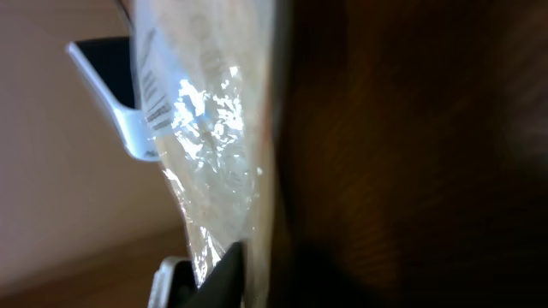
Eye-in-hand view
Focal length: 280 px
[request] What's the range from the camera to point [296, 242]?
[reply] Looks like 9.1cm.
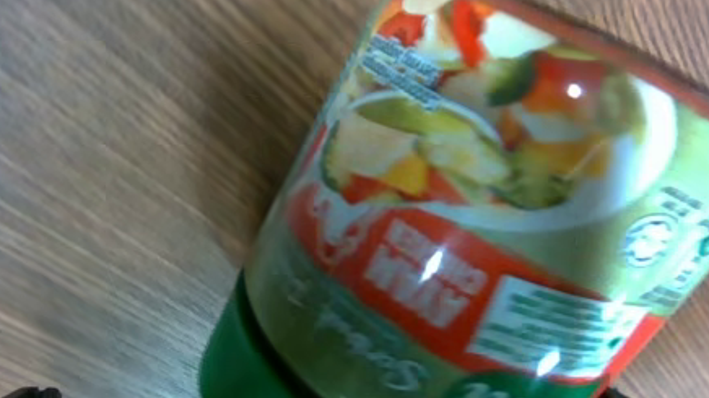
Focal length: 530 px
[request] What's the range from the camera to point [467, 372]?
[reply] Looks like 7.2cm.
